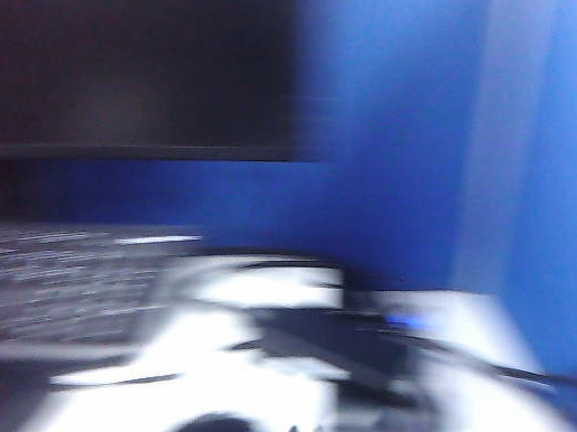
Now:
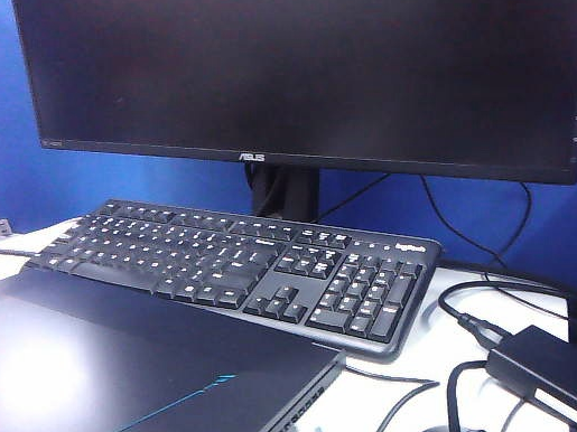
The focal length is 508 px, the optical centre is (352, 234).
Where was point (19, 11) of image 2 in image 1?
out of view
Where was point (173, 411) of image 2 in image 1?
out of view
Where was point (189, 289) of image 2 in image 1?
out of view
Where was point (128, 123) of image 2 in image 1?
out of view
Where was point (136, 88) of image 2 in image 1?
out of view
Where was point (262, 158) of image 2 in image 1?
out of view
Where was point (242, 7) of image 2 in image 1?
out of view
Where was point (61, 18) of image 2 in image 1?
out of view
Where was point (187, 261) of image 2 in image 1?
out of view
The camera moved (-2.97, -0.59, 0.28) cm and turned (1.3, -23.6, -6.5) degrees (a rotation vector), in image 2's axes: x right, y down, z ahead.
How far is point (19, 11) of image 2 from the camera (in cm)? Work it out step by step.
In image 1: out of view, so can't triangulate
Depth by eye ≈ 58.0 cm
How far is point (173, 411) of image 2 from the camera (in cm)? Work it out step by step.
In image 1: out of view, so can't triangulate
Depth by eye ≈ 30.4 cm
